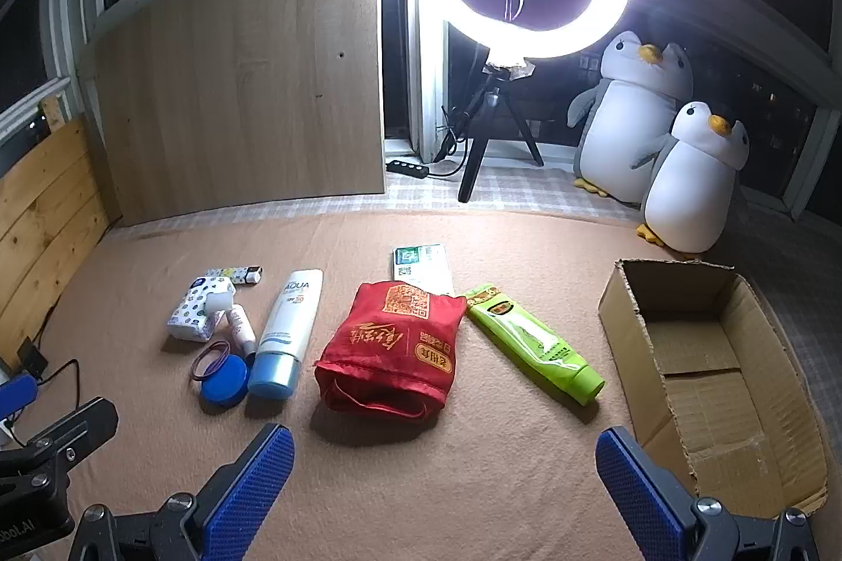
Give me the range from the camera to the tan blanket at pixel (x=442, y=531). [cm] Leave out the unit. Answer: 21.4
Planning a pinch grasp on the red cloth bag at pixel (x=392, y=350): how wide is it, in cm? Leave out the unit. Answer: 9.8
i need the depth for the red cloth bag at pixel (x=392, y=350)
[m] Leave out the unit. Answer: 0.259
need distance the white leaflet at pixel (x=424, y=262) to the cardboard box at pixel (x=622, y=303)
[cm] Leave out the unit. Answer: 20.2
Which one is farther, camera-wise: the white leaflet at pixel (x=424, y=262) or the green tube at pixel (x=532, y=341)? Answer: white leaflet
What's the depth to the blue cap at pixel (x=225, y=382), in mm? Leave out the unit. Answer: 270
